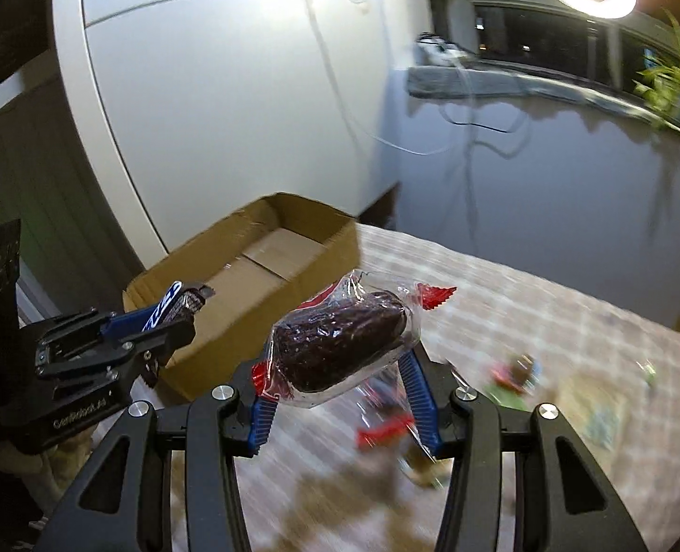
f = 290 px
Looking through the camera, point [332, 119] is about 508 millimeters away.
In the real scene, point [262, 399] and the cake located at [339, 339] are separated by 31 millimeters, point to point.
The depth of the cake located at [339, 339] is 86 millimeters.
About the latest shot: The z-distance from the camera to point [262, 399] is 83 millimeters.
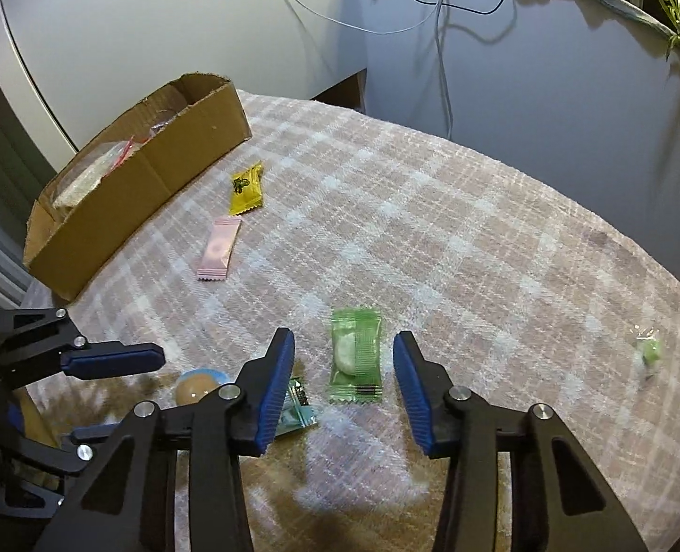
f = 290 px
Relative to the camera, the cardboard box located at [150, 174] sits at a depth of 194 millimeters.
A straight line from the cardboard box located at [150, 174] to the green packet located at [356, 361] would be 216 millimeters long.
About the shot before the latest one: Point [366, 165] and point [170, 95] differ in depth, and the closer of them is point [170, 95].
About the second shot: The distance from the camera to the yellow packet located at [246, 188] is 200 millimeters.
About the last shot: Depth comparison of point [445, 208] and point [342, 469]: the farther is point [445, 208].
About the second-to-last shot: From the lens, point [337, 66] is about 457 millimeters away.
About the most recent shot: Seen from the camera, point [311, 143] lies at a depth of 227 millimeters.
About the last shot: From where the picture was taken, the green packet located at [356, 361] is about 136 millimeters away.
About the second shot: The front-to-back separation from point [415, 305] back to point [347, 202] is 41 millimeters.
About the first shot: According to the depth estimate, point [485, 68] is 470 millimeters from the camera.
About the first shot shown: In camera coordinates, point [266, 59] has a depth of 347 millimeters.
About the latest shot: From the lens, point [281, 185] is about 208 millimeters away.
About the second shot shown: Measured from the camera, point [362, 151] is 214 millimeters away.
